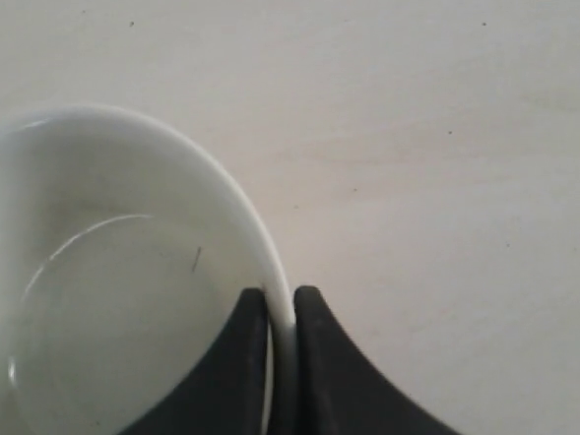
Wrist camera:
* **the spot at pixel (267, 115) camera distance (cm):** 16.5
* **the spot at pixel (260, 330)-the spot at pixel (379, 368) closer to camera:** spot at pixel (260, 330)
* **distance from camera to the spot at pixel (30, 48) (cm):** 19.1
